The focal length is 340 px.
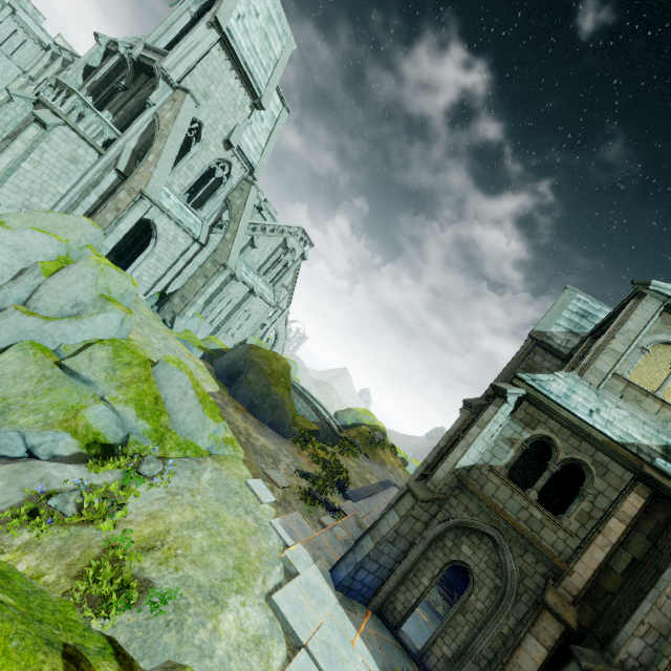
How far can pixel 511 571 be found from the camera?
373 inches

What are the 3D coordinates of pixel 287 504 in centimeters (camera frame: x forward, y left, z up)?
(1270, 181, -641)

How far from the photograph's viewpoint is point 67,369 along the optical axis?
11.2 m

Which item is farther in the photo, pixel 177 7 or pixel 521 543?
pixel 177 7

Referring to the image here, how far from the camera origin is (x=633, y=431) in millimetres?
9875

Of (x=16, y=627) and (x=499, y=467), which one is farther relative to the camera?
(x=499, y=467)

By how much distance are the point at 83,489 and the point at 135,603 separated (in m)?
3.18

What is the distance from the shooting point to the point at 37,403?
10.4 m

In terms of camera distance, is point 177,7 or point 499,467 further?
point 177,7

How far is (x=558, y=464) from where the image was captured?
9898mm

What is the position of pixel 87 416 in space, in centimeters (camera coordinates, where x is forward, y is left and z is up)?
(1063, 786, -258)

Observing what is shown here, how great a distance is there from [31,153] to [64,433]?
15.7 metres

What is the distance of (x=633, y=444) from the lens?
946 centimetres

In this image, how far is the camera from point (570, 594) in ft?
28.6

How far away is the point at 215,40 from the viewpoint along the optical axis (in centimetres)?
1912

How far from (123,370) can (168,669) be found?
33.8 ft

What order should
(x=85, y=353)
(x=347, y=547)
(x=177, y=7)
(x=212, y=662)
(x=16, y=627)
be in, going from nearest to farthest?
(x=16, y=627) < (x=212, y=662) < (x=85, y=353) < (x=347, y=547) < (x=177, y=7)

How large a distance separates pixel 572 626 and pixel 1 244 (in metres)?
22.9

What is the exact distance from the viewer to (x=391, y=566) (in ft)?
33.6

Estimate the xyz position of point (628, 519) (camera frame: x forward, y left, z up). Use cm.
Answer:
(887, -774, -486)

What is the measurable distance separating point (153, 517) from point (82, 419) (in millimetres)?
4597

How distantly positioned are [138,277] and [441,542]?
2378cm

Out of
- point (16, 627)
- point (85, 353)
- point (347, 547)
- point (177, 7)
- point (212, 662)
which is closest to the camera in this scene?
point (16, 627)
